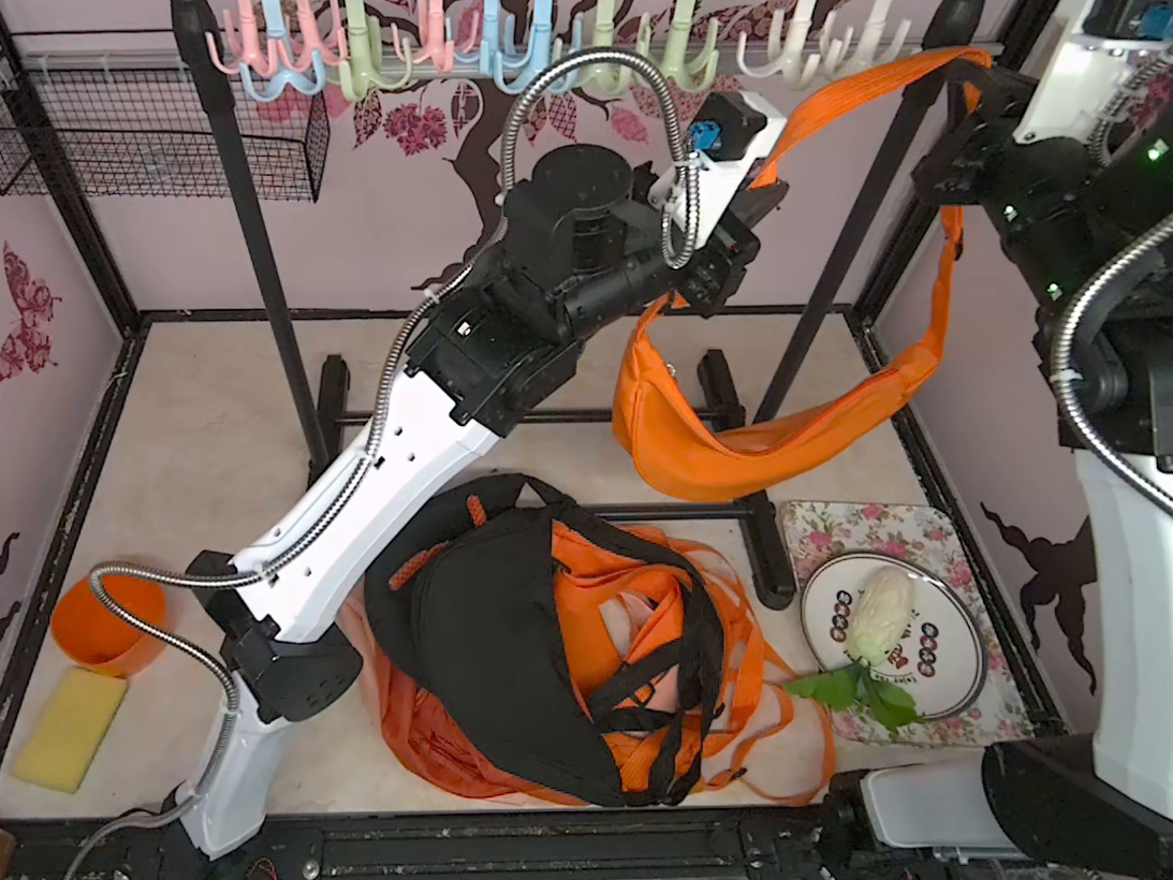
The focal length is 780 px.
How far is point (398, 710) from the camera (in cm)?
77.5
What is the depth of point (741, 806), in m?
0.792
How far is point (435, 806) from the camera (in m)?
0.782
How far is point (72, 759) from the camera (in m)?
0.810
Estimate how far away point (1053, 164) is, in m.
0.442
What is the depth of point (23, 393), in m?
0.999
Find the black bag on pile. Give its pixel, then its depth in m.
(570, 646), 0.865 m
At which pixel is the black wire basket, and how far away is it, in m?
(119, 138), 1.235 m
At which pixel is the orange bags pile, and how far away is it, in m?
(511, 650), 0.774 m
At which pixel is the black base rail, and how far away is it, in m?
(727, 860), 0.759 m
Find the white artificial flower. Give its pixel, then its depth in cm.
(880, 616), 86.6 cm
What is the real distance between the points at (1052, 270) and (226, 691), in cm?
58.5
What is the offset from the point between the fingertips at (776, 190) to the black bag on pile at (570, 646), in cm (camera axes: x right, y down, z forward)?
-11.1, 43.1, 30.1
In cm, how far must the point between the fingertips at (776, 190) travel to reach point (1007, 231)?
15.1
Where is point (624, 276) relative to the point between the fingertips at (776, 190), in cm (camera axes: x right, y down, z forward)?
-12.4, 7.2, -7.0
